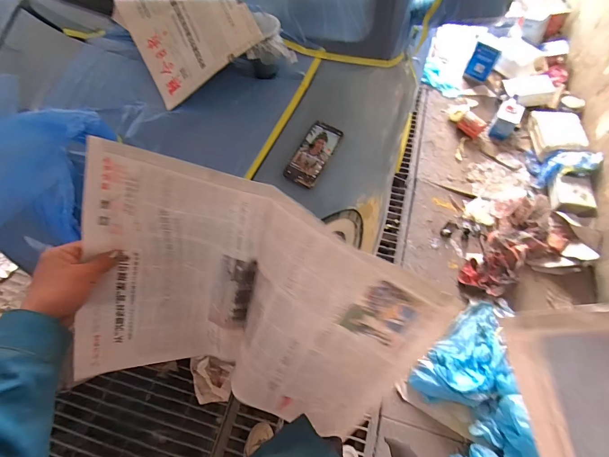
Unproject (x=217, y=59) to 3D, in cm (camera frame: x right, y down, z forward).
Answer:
(-19.0, -37.0, 71.4)

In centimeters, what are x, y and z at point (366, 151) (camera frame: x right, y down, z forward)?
(14.9, -18.5, 78.7)

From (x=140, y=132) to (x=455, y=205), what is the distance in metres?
1.614

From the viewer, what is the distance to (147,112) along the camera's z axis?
746 millimetres

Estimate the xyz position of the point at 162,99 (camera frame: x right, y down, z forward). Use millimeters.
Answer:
(-329, -298, 757)

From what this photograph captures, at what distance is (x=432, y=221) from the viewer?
5.686 feet

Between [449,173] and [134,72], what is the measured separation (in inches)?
65.74

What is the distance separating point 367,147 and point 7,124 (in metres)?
0.720

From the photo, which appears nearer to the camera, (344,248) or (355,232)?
(344,248)

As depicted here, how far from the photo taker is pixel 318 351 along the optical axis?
1.537 feet

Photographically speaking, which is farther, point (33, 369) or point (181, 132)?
point (181, 132)

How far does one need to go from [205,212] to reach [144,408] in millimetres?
1365

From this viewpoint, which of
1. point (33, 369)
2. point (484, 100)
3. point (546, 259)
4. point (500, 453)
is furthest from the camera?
point (484, 100)

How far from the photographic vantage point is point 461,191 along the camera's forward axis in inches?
72.25

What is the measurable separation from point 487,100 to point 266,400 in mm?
2400

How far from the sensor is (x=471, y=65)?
2.227 m

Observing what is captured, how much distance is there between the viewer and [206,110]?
2.495ft

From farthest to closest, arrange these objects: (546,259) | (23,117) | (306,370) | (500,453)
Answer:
(546,259) → (500,453) → (23,117) → (306,370)

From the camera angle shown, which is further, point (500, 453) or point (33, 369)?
point (500, 453)

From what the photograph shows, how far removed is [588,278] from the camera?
59.34 inches

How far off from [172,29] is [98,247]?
21.75 inches

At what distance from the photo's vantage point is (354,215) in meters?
0.766

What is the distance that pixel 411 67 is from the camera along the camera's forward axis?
0.938 m
